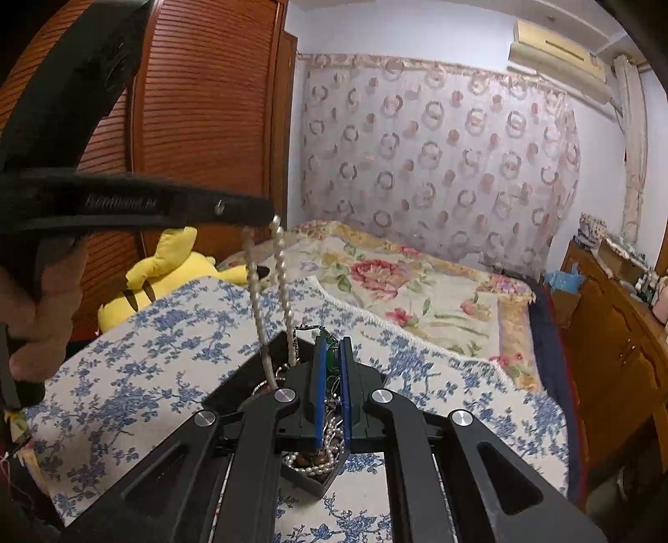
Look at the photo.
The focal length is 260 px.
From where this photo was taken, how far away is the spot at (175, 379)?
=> 26.4 centimetres
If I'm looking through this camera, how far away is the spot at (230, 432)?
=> 6.4 centimetres
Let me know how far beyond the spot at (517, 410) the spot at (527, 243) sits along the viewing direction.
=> 129.7 centimetres
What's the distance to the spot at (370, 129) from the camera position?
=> 174.7 centimetres
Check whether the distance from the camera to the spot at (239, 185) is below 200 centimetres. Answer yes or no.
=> Yes
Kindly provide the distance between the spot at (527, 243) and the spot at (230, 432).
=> 213.7 centimetres
